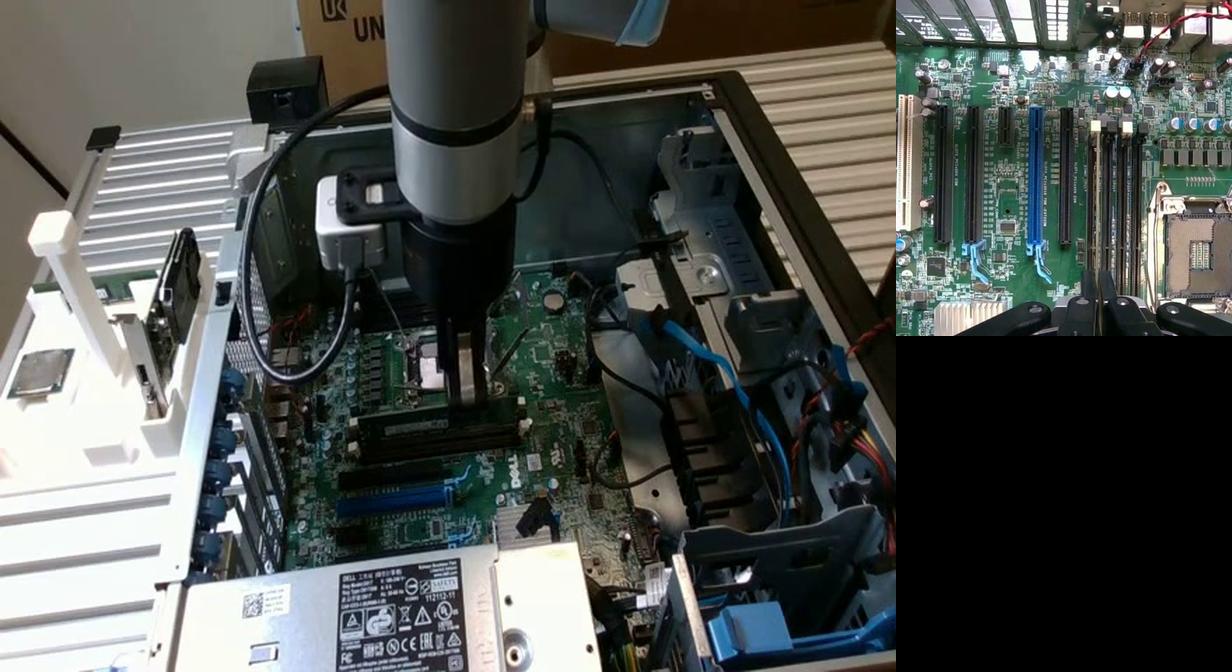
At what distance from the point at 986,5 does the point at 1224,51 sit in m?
0.151

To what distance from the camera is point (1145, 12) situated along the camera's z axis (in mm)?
183

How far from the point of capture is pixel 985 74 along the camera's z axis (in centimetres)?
20.0

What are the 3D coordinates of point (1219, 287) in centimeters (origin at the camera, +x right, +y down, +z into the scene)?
(11.1, 8.5, 19.6)

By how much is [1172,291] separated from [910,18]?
0.796 ft

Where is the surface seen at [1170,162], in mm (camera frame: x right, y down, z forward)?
(74, -4, 195)

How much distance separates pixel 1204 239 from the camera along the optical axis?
0.197 meters

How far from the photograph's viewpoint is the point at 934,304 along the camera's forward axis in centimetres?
19.4

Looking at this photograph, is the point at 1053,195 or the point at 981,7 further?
the point at 1053,195

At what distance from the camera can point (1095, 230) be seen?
0.193 metres

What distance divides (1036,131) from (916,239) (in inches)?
4.33

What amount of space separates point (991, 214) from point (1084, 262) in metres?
0.073

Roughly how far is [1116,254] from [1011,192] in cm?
8.5

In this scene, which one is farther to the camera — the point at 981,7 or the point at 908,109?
the point at 908,109

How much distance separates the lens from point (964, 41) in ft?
0.635

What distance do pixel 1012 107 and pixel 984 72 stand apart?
1.21 inches

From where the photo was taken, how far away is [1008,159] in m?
0.199

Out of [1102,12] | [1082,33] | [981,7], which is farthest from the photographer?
[1082,33]

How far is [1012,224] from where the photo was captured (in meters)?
0.197

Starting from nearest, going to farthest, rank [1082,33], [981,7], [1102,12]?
[981,7] → [1102,12] → [1082,33]

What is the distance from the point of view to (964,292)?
0.639 feet

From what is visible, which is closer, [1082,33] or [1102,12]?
[1102,12]

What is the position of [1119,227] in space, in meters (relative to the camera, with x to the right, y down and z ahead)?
(0.039, 0.042, 0.196)
